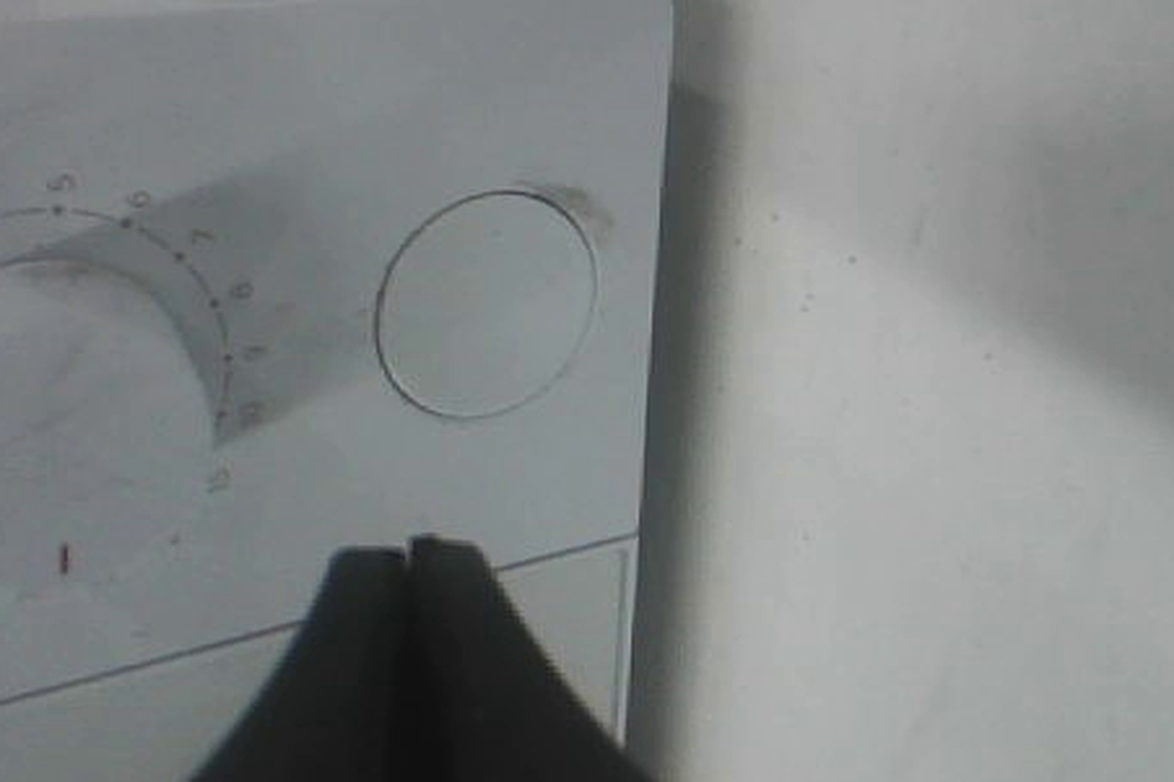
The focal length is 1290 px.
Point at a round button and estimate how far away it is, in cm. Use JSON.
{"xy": [484, 305], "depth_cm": 18.5}
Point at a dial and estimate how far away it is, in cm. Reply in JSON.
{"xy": [55, 416], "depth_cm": 14.8}
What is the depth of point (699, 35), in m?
0.206
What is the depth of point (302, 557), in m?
0.189
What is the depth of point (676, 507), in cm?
23.4
